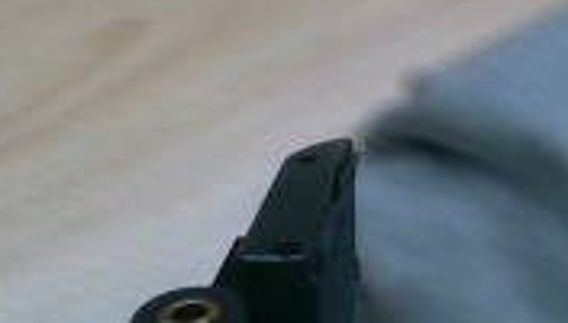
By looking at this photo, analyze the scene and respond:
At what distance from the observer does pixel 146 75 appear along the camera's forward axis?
7.67 inches

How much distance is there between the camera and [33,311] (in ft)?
0.531

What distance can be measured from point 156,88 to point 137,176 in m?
0.026

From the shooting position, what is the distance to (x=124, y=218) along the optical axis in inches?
6.82

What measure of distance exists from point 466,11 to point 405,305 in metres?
0.105

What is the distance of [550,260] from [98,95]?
0.397ft

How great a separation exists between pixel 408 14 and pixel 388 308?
99 millimetres

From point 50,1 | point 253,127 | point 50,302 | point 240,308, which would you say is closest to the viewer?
point 240,308

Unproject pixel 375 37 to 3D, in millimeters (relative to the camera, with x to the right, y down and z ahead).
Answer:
(27, -36, 203)

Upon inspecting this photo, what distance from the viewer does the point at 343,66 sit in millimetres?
198

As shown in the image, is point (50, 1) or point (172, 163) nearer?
point (172, 163)

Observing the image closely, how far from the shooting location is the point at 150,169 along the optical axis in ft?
0.591

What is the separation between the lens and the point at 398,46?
0.202 m

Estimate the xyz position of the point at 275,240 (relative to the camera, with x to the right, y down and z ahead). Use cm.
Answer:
(-0.1, 0.9, 7.7)

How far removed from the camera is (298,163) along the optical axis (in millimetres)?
98

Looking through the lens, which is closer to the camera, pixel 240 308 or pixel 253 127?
pixel 240 308

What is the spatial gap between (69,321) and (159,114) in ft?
0.184

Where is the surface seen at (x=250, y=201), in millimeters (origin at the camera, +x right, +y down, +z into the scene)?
(-8, 10, 176)

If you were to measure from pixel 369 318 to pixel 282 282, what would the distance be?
83 millimetres

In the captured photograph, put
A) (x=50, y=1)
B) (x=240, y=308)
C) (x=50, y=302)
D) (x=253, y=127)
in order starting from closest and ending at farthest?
(x=240, y=308)
(x=50, y=302)
(x=253, y=127)
(x=50, y=1)

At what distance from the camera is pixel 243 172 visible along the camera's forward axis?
18.0cm

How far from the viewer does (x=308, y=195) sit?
8.8 cm
